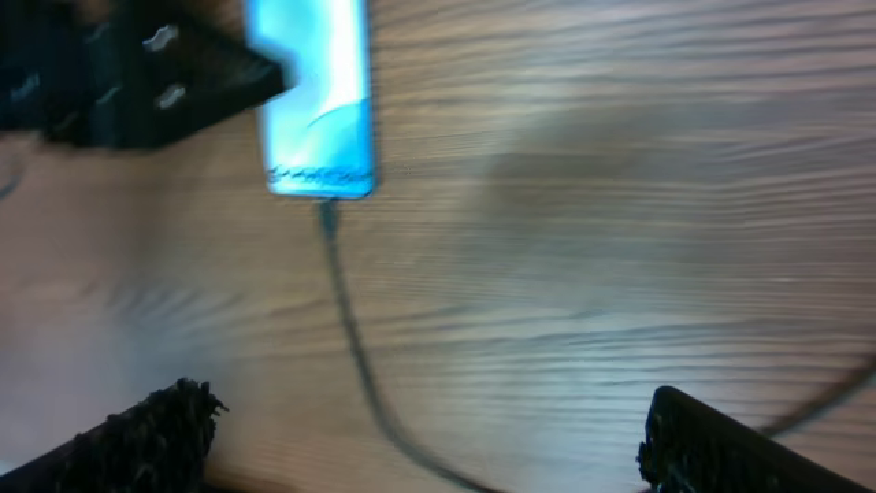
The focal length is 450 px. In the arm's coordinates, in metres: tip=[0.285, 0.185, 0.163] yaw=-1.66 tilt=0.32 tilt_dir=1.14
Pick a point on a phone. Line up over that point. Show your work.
Phone: pixel (308, 33)
Where the gripper would land: (526, 214)
Offset right in the image ≈ -0.127 m
Offset up in the image ≈ 0.098 m
Image right, in the arm's axes = (cos(yaw), sin(yaw)) = (cos(-1.66), sin(-1.66)) = (-0.089, -0.996)
Image up, in the arm's axes = (-sin(yaw), cos(yaw)) = (0.996, -0.089)
Move = offset right · image right + offset up · image up = -0.127 · (-0.089, -0.996) + 0.098 · (0.996, -0.089) = (0.109, 0.118) m
Target = tip + move = (0.285, 0.185) + (0.109, 0.118) = (0.394, 0.303) m
Length of the move = √(0.109² + 0.118²) = 0.161 m
Already lined up (within 0.02 m)? 0.161 ≥ 0.02, so no
